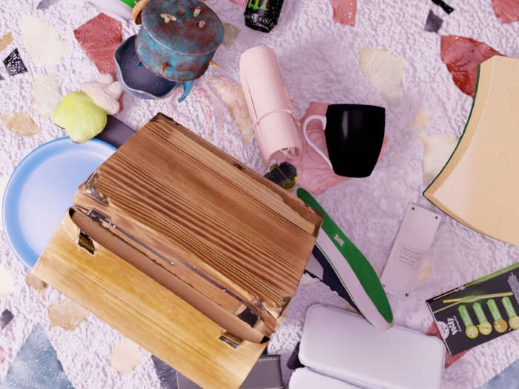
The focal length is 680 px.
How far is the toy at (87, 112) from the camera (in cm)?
103.2
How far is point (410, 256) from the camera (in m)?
1.000
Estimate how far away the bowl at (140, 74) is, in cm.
102.0
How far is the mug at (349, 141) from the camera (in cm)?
98.8
